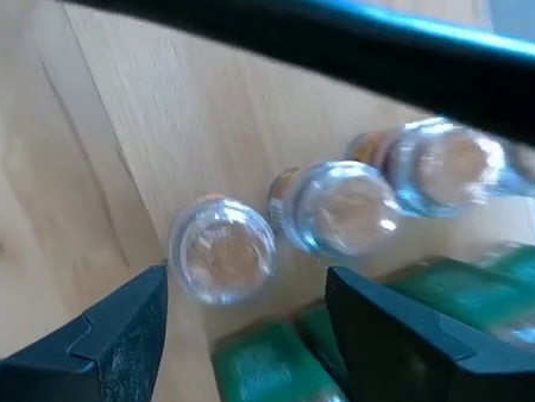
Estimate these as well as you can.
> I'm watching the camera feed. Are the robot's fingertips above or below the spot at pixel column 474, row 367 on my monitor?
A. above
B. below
A. above
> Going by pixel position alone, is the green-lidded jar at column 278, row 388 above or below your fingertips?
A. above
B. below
B. below
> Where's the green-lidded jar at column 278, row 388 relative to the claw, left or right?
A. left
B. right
B. right
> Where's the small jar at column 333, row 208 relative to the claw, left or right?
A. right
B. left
A. right
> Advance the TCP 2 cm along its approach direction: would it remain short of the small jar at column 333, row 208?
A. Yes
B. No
A. Yes
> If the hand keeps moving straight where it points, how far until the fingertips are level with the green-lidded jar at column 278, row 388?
0.007 m
